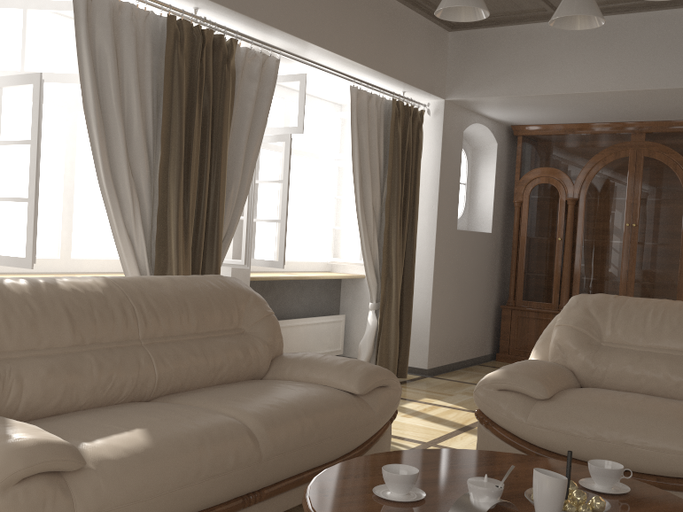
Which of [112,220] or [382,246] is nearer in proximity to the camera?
[112,220]

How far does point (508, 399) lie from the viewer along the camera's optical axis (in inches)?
139

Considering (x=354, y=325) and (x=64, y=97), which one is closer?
(x=64, y=97)

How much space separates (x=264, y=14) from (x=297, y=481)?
2.72 meters

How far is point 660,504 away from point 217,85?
3.10 meters

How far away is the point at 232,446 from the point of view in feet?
8.47

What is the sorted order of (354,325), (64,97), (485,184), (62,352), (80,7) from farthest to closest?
(485,184) > (354,325) > (64,97) > (80,7) > (62,352)

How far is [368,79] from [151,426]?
3952 mm

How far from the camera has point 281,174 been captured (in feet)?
20.9

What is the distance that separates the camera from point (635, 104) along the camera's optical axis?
246 inches

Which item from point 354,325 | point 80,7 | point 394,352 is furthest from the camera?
point 354,325

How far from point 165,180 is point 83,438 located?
2009mm

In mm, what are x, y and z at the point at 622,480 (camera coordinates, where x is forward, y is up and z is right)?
(2501, -714, 893)

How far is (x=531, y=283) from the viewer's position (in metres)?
7.58

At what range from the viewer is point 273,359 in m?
3.66

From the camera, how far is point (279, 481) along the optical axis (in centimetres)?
285

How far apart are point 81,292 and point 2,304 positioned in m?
0.35

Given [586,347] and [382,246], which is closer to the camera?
[586,347]

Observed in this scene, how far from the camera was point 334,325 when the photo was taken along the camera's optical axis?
6770 millimetres

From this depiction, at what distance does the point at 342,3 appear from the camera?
5.14 m

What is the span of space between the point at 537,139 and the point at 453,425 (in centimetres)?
369

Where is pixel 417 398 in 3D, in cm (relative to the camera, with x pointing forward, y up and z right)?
(562, -102, 54)

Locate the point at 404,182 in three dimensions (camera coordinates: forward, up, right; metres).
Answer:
(6.31, 0.58, 0.50)
